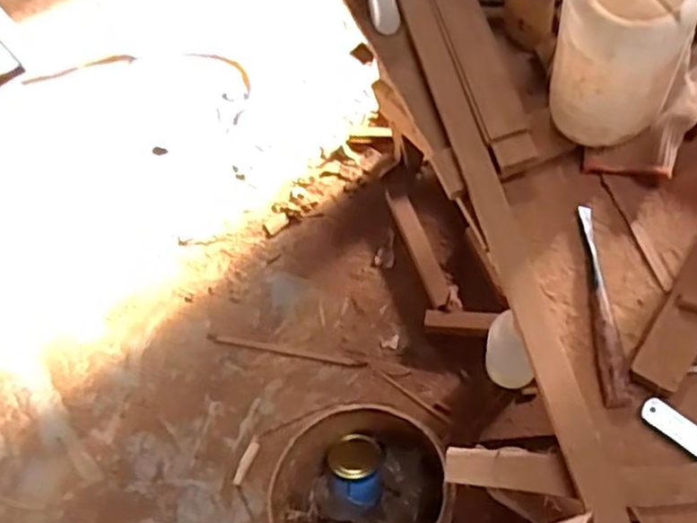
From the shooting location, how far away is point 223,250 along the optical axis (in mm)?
1442

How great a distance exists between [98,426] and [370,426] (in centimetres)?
52.7

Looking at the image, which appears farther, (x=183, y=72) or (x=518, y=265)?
(x=183, y=72)

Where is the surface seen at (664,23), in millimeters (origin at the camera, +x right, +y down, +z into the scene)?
(211, -158, 471)

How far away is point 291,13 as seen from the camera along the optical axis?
1588mm

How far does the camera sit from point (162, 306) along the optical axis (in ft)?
4.682

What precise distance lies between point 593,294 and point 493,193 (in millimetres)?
119

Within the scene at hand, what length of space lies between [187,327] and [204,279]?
0.322 ft

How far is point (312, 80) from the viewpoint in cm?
154.6

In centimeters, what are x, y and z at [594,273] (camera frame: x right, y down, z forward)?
(20.4, 0.9, 57.1)

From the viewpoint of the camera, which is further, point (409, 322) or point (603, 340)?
point (409, 322)

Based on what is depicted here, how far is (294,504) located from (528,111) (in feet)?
2.413

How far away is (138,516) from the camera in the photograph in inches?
50.00

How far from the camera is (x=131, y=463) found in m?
1.306

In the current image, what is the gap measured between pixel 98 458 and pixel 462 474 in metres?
0.966

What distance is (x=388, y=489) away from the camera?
1172 mm

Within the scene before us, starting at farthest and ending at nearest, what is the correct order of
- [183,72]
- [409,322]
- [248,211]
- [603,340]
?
[183,72]
[248,211]
[409,322]
[603,340]

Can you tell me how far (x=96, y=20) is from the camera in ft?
5.631

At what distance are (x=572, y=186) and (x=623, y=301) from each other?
0.114m

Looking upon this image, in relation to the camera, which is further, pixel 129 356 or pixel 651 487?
pixel 129 356

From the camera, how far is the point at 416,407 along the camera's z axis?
1265 millimetres

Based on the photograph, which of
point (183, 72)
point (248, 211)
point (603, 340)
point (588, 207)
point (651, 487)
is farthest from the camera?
point (183, 72)

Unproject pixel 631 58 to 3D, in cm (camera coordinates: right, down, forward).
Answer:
(19.8, -14.0, 49.2)
